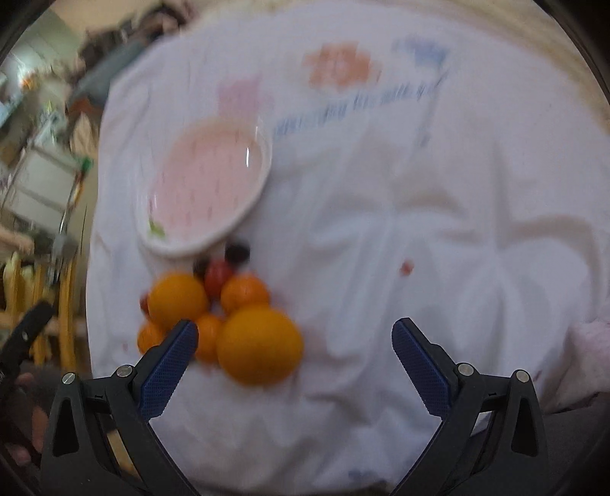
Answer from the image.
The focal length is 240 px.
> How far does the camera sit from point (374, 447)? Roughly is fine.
0.13 metres.
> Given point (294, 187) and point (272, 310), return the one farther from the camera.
Point (294, 187).
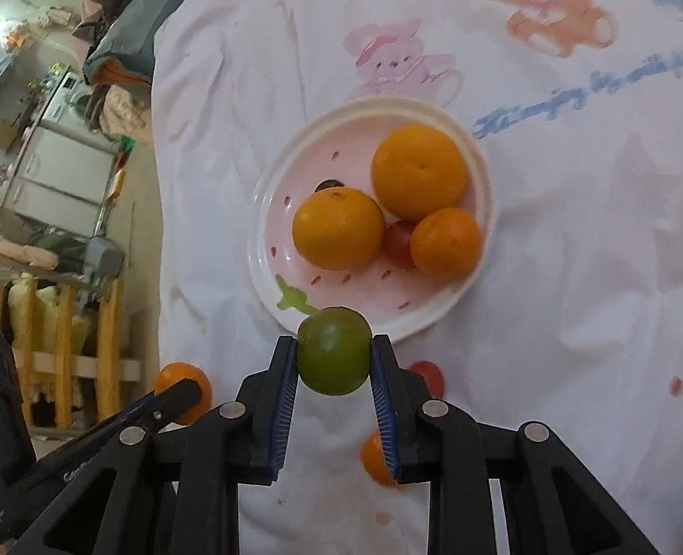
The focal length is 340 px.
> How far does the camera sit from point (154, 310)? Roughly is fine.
1.32 metres.
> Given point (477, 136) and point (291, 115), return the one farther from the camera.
Point (291, 115).
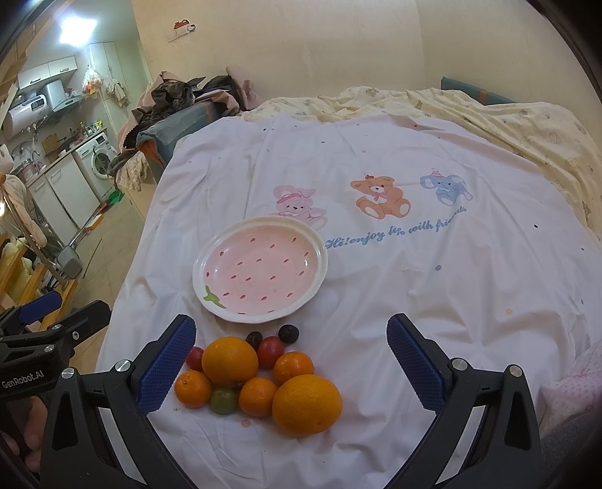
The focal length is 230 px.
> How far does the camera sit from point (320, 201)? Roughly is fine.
0.44 metres.
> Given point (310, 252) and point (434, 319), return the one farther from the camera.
Point (310, 252).
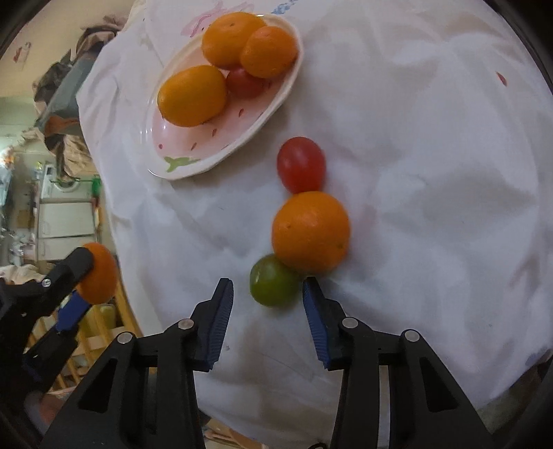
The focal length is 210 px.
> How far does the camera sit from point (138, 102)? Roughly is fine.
0.25 metres.
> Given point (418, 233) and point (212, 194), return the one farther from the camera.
Point (212, 194).
